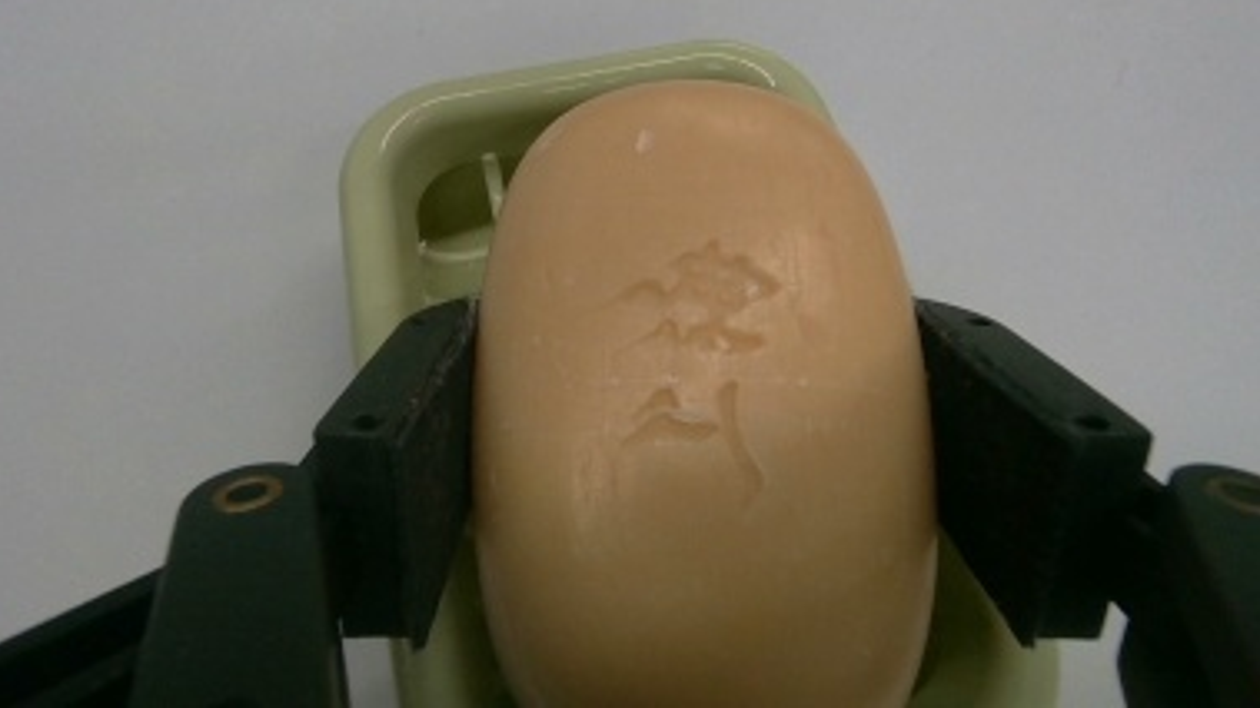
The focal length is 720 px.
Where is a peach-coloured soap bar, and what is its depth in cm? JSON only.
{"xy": [706, 523], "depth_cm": 7.2}
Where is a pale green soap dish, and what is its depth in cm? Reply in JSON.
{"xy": [440, 144], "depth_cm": 12.6}
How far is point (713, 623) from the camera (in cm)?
7.1
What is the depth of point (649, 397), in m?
0.076
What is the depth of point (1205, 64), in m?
0.176
